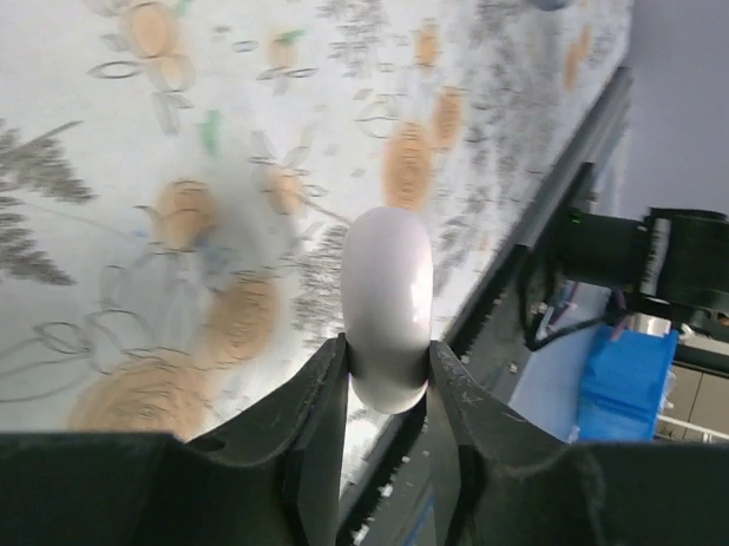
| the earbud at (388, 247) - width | 0.02 m |
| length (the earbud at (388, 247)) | 0.06 m |
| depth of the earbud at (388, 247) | 0.12 m |
